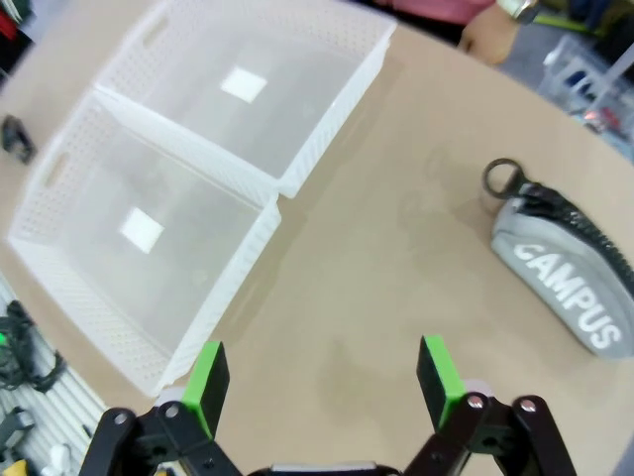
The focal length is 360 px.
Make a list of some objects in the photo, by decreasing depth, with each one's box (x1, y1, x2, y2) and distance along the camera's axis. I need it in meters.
- clear plastic bin: [539, 36, 634, 161], 1.238 m
- white plastic basket: [97, 0, 396, 197], 0.398 m
- white plastic basket: [8, 96, 280, 396], 0.380 m
- gray pencil case: [482, 159, 634, 359], 0.267 m

